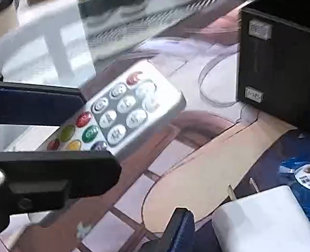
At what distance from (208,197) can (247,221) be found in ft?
0.14

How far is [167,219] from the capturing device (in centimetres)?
15.9

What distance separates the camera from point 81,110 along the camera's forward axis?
0.14 metres

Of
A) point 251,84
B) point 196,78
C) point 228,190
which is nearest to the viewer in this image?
point 228,190

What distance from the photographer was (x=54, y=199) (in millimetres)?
94

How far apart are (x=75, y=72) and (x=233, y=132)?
17.2cm

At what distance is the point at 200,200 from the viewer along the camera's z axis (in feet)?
0.54

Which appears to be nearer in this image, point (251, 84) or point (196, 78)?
point (251, 84)

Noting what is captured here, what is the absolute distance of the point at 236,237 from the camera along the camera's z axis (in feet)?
0.39

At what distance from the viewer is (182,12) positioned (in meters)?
0.34

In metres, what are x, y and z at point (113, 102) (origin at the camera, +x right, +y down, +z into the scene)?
(-0.020, -0.011, 0.137)

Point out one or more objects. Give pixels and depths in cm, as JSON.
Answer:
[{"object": "white plug charger", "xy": [267, 243], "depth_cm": 11.2}]

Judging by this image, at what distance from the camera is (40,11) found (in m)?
1.75

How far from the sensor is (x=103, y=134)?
12.8cm

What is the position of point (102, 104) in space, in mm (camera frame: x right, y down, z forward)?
(-26, -10, 140)

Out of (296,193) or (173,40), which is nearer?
(296,193)
